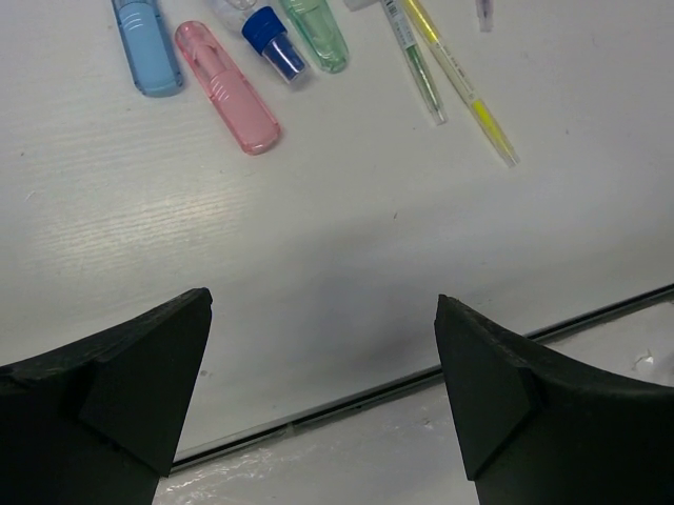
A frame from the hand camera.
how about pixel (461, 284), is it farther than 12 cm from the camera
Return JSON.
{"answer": true}
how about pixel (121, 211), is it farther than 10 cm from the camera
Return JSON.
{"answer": true}
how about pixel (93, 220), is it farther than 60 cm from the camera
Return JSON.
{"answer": false}
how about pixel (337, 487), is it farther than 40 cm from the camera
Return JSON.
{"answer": false}
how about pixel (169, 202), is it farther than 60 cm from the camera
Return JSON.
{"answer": false}
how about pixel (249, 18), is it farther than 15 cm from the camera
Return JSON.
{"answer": true}
